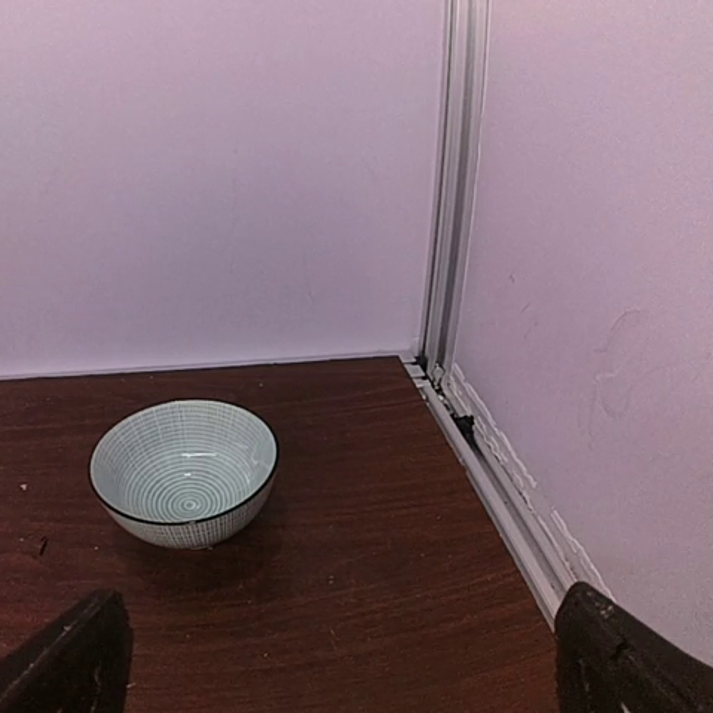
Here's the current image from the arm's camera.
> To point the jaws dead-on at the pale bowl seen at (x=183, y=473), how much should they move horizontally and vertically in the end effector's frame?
10 cm to the left, then 11 cm down.
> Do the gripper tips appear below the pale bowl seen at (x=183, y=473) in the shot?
Yes.
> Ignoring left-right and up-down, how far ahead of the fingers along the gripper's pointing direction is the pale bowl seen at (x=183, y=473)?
19 cm.
